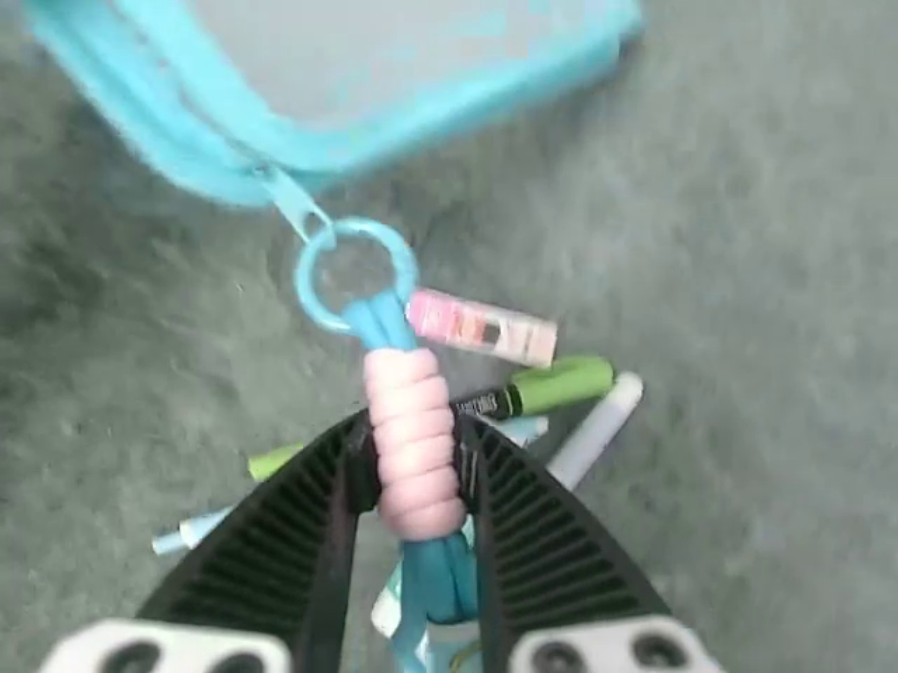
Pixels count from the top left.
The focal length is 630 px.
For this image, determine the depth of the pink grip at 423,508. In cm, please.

12.2

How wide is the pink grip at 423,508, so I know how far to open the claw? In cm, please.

1.5

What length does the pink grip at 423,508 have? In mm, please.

38

